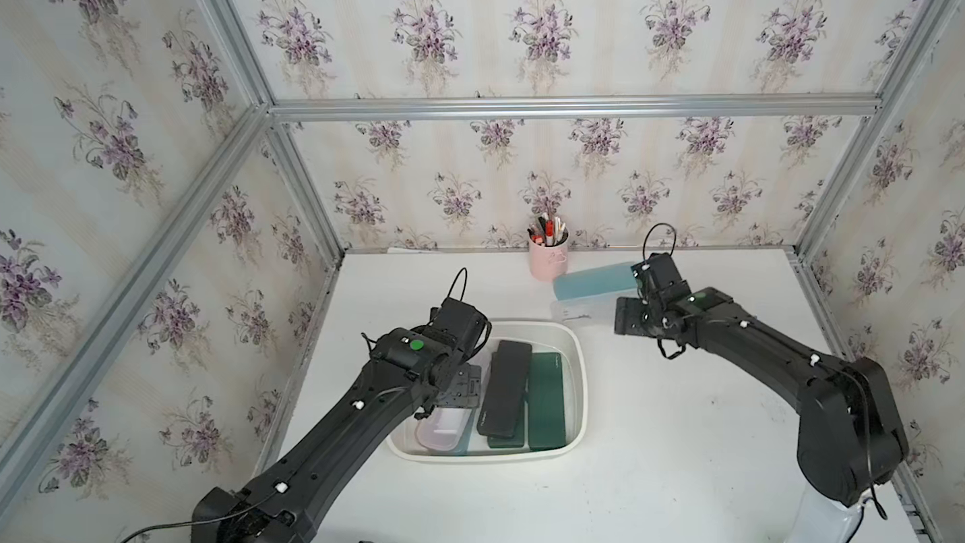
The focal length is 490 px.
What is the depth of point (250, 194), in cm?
92.3
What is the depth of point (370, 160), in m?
1.066
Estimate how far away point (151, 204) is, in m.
0.712
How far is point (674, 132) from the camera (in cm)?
104.9
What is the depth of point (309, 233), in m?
1.162
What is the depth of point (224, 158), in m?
0.820
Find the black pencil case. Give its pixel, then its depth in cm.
(504, 391), 92.8 cm
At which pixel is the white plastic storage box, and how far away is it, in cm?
(534, 382), 97.4 cm
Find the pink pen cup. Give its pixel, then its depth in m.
(546, 262), 1.116 m
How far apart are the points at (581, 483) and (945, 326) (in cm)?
69.5
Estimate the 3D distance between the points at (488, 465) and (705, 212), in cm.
77.1
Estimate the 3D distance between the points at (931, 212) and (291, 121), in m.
1.206
